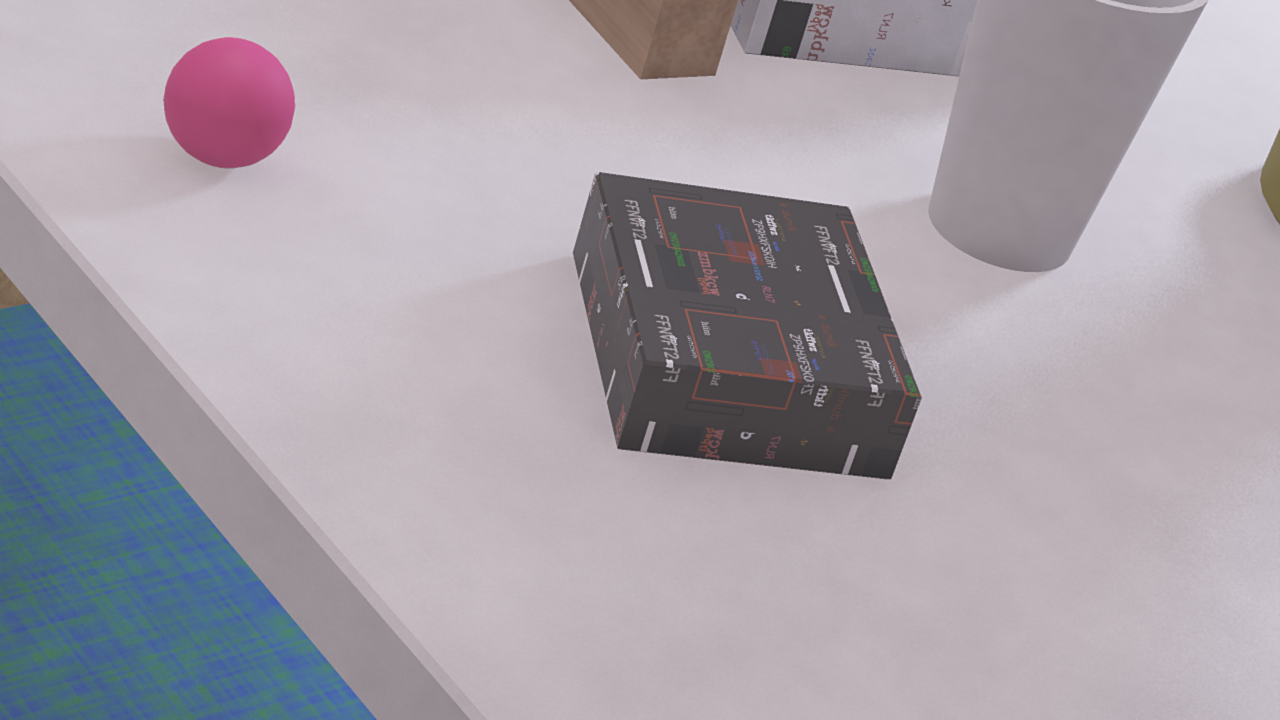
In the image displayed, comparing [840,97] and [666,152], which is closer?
[666,152]

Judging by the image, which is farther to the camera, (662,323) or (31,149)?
(31,149)

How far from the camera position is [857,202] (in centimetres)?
85.9

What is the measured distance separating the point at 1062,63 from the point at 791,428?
15.3 cm

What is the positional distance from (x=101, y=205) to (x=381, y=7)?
0.163 m

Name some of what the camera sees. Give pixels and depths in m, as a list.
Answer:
- box [741, 329]: 0.728 m

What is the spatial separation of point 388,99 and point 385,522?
0.205 meters

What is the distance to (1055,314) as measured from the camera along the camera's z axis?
2.734 ft

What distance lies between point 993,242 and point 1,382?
102.1 cm

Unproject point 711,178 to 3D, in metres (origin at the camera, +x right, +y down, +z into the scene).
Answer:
(0.022, -0.055, 0.849)

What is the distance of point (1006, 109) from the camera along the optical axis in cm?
81.8

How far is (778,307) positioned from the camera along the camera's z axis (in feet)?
2.433

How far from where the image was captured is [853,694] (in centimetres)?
66.3

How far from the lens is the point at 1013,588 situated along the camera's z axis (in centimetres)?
71.4

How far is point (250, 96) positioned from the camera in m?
0.762

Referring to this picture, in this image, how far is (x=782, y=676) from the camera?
2.170 ft

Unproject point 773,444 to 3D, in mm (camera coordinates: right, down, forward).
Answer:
(35, 22, 726)

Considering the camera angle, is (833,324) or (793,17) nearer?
(833,324)
